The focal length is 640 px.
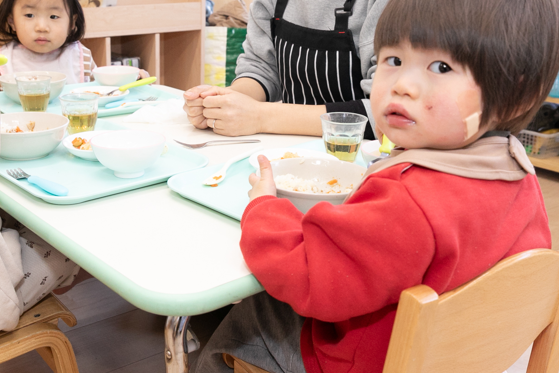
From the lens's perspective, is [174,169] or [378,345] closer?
[378,345]

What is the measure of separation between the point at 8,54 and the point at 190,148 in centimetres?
106

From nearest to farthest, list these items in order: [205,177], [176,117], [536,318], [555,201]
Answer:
[536,318]
[205,177]
[176,117]
[555,201]

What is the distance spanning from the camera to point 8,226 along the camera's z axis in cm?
120

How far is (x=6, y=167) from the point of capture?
3.26 ft

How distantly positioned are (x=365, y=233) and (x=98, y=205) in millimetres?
402

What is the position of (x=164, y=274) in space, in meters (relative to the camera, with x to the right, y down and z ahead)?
(-0.13, 0.10, 0.71)

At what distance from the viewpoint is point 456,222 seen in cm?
68

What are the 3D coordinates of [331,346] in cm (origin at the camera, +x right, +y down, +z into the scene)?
(6, 20, 84)

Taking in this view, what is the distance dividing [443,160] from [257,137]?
574 mm

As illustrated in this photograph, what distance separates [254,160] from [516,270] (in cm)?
44

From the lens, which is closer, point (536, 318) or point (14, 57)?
point (536, 318)

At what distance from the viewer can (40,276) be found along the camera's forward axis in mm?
1046

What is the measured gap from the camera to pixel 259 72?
1.63 meters

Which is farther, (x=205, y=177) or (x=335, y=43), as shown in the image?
(x=335, y=43)

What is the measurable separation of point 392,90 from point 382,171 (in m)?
0.09

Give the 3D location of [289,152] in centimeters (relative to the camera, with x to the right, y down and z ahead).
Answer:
(1, -6, 104)

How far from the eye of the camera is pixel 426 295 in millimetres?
635

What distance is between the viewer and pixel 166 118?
4.36ft

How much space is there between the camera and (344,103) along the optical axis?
1322 millimetres

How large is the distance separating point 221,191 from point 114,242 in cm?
21

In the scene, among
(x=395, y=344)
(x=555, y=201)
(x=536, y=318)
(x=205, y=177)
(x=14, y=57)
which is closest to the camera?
(x=395, y=344)

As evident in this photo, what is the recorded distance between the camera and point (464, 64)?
689mm
